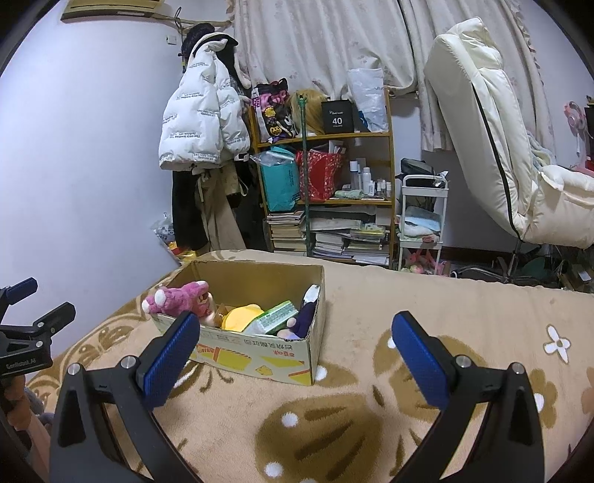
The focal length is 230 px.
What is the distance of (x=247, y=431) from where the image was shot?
0.215 m

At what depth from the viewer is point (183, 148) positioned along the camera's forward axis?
79.8 cm

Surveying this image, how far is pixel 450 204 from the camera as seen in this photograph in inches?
43.04

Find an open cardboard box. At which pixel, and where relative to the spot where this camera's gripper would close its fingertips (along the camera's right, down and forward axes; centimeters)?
(256,353), offset (-4.8, 9.2, 12.3)

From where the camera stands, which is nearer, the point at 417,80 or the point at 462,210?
the point at 417,80

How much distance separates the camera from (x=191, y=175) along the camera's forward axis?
42.07 inches

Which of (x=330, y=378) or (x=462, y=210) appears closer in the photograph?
(x=330, y=378)

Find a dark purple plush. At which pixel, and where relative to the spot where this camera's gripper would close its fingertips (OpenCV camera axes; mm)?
[304,316], offset (10, 52, 154)

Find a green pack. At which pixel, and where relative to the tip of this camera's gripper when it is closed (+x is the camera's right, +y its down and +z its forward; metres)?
(277,316), offset (-0.026, 0.056, 0.167)

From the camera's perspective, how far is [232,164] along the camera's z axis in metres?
1.176

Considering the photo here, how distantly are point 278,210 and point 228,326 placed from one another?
0.909m

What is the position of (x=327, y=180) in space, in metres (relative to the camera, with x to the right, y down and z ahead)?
(0.154, -0.318, 1.069)

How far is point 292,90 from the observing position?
1.064 meters

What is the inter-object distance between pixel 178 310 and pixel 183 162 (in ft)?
2.546

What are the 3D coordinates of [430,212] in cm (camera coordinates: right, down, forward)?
(63.4, -16.1, 94.5)

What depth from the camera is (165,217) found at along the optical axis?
1.216m

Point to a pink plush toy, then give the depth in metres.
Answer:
(178, 297), 0.272 metres

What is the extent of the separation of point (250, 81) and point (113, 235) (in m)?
1.182

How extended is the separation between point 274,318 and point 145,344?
289 mm

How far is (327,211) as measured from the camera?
3.859ft
